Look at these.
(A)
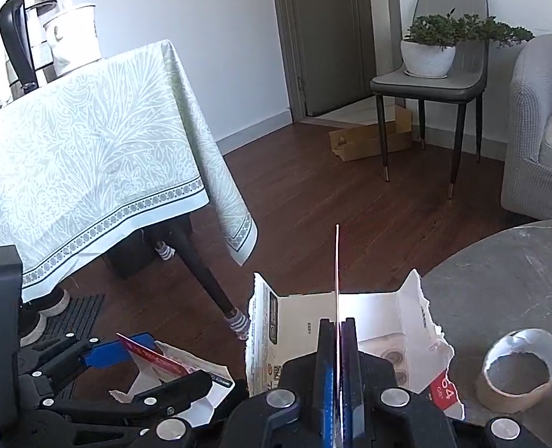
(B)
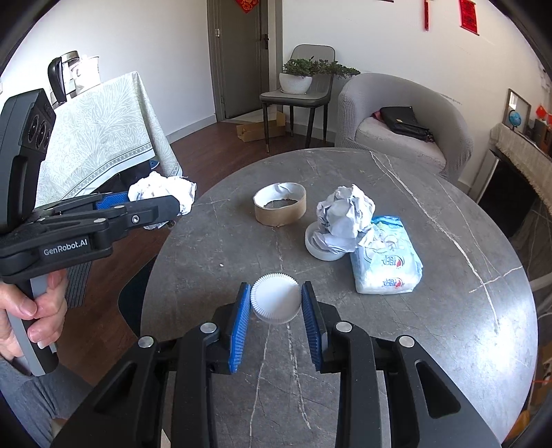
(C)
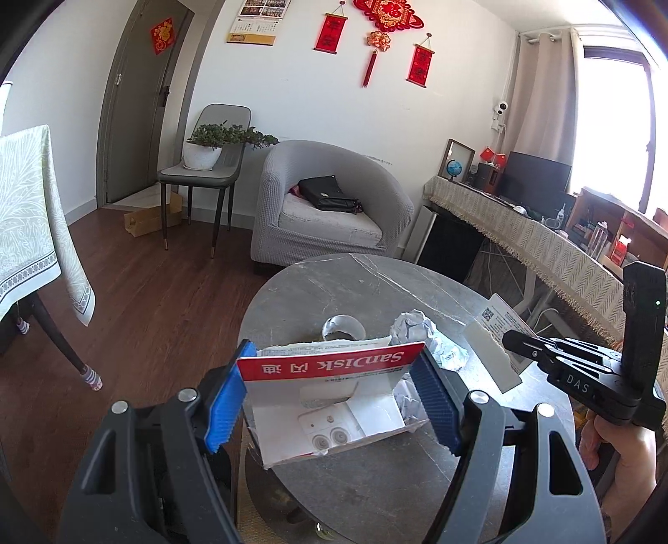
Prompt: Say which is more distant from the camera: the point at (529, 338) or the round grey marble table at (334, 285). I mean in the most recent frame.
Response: The round grey marble table at (334, 285).

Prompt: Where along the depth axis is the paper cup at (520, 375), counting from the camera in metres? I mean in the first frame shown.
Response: 0.158 metres.

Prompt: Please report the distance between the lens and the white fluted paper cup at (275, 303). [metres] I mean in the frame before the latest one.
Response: 0.115 metres.

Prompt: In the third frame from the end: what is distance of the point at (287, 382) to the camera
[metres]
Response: 0.091 metres.

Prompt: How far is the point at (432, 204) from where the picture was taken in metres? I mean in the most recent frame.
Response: 1.639 metres.

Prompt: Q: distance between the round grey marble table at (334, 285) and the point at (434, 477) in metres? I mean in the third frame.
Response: 0.266 metres.

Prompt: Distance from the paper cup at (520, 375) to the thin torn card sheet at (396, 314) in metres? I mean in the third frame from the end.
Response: 0.106 metres.

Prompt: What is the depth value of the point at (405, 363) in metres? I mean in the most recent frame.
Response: 0.109 metres.

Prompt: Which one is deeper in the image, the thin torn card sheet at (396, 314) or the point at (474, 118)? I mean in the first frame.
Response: The point at (474, 118).

